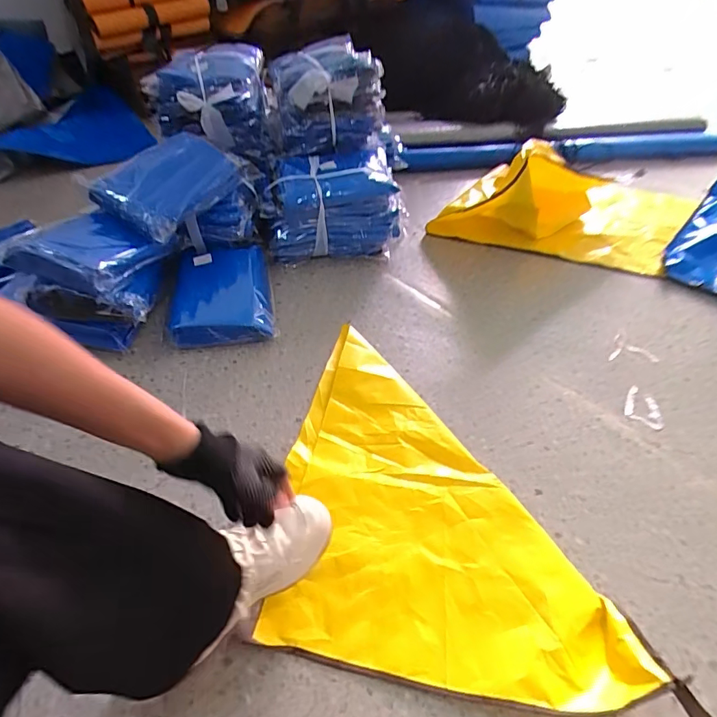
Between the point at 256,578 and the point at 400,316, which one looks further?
the point at 400,316

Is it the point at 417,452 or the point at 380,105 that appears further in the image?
the point at 380,105

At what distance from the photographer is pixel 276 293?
110.3cm

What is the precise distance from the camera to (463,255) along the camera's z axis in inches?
48.53

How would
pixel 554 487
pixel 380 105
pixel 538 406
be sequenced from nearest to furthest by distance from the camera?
pixel 554 487, pixel 538 406, pixel 380 105

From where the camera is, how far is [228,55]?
111.1 centimetres

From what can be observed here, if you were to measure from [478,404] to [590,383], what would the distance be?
23.9 centimetres

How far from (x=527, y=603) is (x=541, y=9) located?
2633 mm

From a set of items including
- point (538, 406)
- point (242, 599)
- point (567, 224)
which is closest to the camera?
point (242, 599)

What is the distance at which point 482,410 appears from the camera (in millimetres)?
875

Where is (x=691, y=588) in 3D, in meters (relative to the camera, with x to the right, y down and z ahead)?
(0.465, 0.322, 0.666)

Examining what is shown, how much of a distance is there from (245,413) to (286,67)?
865 mm

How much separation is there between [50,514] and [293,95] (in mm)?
1014

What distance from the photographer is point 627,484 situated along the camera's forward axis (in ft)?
2.568

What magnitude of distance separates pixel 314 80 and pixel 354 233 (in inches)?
13.20

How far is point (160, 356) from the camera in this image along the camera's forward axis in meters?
0.942

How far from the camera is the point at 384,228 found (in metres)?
1.172

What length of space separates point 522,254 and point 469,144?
523mm

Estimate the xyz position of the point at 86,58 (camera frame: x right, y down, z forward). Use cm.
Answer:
(-109.1, -120.3, 190.9)

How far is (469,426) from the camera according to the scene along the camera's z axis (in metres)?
0.846

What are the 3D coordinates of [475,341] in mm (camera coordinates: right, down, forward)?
(252, -37, 1025)

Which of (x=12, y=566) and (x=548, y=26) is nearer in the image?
(x=12, y=566)

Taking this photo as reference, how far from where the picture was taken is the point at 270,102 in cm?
131.5
